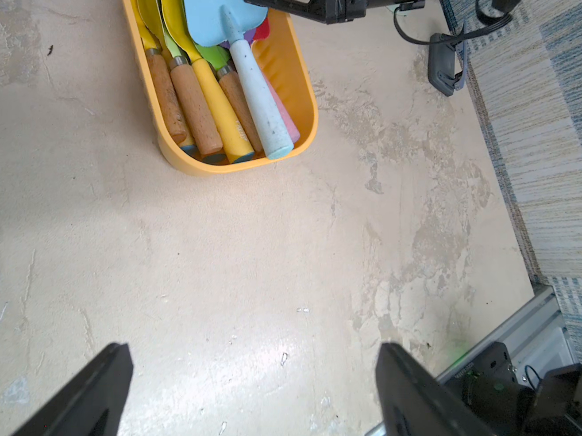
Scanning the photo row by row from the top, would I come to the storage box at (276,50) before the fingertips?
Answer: Yes.
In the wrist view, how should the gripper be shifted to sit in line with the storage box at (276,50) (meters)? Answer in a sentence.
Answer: Shift 0.024 metres right and 0.068 metres up.
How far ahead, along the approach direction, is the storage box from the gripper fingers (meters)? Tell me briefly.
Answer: Close to 0.297 metres.
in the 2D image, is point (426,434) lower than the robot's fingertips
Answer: Yes.
